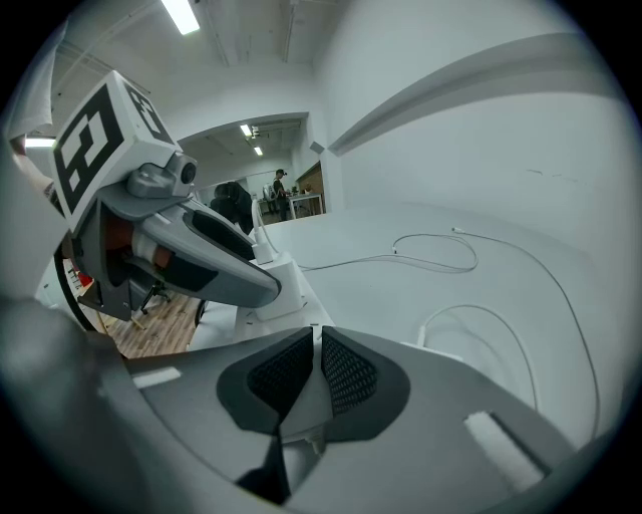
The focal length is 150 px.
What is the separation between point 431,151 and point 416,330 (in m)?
1.13

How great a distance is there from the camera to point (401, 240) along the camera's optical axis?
33.9 cm

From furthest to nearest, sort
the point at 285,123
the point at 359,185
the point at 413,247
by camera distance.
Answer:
the point at 285,123, the point at 359,185, the point at 413,247

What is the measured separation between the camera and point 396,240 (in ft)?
1.13

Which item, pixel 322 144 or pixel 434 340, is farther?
pixel 322 144

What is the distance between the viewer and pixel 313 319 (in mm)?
129

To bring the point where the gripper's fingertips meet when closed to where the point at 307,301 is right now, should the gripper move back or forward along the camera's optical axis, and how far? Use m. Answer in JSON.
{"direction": "forward", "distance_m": 0.044}

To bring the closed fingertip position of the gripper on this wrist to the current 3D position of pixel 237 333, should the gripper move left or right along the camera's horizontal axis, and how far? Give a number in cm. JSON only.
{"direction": "left", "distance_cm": 7.5}

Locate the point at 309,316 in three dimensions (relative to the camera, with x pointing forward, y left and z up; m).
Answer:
(0.130, 0.011, -0.057)

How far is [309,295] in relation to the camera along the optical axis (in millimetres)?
161

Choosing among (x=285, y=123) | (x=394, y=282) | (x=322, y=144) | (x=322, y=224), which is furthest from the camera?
(x=285, y=123)

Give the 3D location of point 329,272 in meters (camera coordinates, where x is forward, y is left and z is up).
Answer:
(0.252, -0.013, -0.031)

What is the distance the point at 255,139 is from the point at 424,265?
19.549 ft

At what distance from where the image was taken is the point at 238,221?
5.933 ft

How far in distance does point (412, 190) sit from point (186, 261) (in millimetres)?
1300

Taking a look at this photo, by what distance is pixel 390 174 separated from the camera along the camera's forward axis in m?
1.18

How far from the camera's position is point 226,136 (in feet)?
11.35

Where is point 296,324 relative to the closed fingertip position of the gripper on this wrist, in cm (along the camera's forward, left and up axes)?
(2.6, 1.7, -1.3)

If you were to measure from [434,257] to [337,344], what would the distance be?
0.27m

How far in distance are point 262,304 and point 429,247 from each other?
334 mm

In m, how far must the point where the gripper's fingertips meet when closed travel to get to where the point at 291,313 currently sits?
0.04

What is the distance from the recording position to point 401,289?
18.5 centimetres

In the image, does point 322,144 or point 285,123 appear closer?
point 322,144

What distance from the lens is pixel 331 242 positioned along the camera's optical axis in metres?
0.38

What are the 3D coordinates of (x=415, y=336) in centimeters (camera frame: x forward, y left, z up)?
(11.9, -9.0, -7.9)

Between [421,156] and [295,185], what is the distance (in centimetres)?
491.6

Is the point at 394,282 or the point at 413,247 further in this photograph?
the point at 413,247
